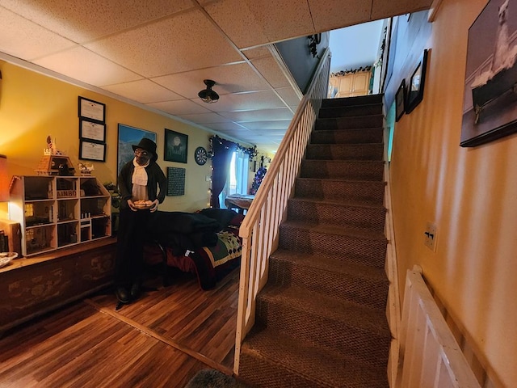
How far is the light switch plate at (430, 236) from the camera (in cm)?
91.3
